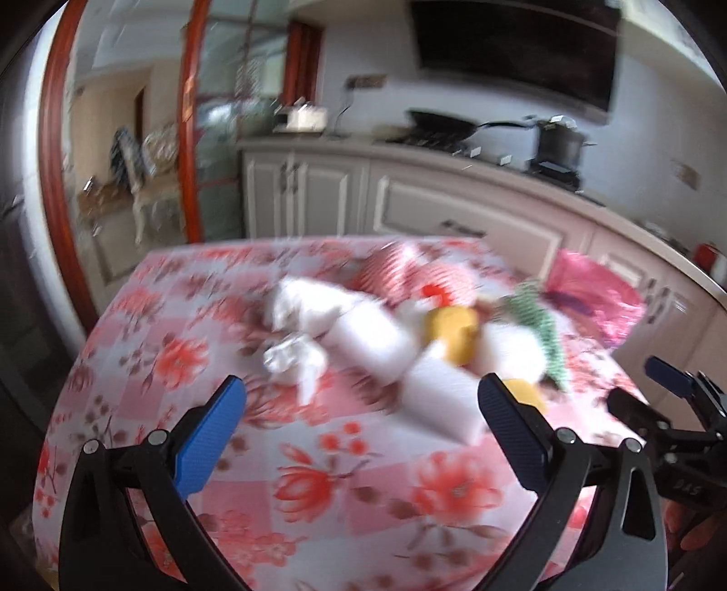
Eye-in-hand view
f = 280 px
- What is the distance between the tissue located at column 296, row 359 and the spot at column 266, row 218, measured point to point?
(a) 126 cm
(b) 248 cm
- a
- Estimate depth: the spot at column 574, row 340.
(a) 37 cm
(b) 143 cm
(c) 19 cm
(d) 73 cm
- a
- How far away does the tissue located at column 296, row 359 sit from the point where this was shot?
(a) 8 cm
(b) 14 cm
(c) 45 cm
(d) 25 cm
- d
- How far from the camera would you say the spot at column 263, row 141 is?
(a) 268 cm
(b) 418 cm
(c) 110 cm
(d) 171 cm
- c
- Tell me which of the spot at column 311, row 336 and the spot at column 266, row 218 is more distant from the lens.
(a) the spot at column 266, row 218
(b) the spot at column 311, row 336
- a
